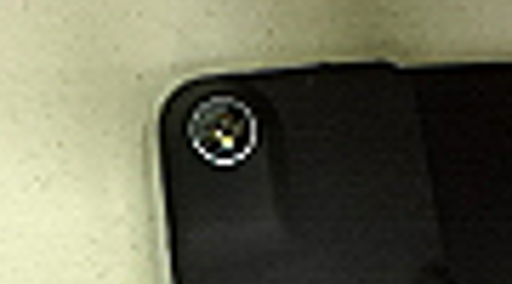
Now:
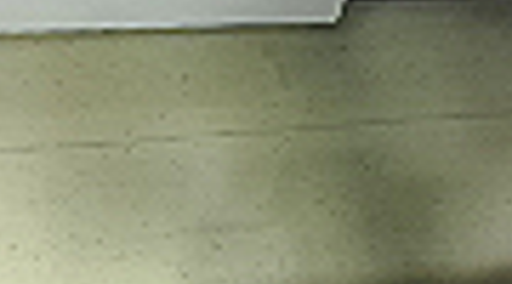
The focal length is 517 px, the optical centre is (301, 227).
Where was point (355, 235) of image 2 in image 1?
[336, 13]
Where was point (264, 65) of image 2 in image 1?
out of view
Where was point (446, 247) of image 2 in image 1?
[419, 31]
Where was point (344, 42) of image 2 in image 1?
out of view
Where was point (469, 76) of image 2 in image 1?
out of view
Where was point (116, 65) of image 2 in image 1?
out of view
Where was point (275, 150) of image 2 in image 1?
out of view
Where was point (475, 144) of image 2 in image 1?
out of view
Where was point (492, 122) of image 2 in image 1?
out of view
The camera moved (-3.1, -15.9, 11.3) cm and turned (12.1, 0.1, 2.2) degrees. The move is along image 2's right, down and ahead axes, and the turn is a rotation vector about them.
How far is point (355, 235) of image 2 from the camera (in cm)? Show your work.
In image 1: (336, 13)
Lens distortion: small
Corrected for the turn = (336, 13) rotated by (-12.1, -0.1, -2.2) degrees = (327, 131)
Disparity in y = 131 - 235 = -104 px
Pixels from centre = 131 - 227 = -96 px
Depth = (focal length × move down - pixels from centre × move ahead) / disparity = (517 × (-15.9) - (-96) × 11.3) / (-104) = (-8220.3 - (-1084.8)) / (-104) = -7135.5 / (-104) = 68.6 cm
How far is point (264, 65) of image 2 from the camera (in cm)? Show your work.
In image 1: out of view, so can't triangulate
Depth by eye ≈ 71.7 cm
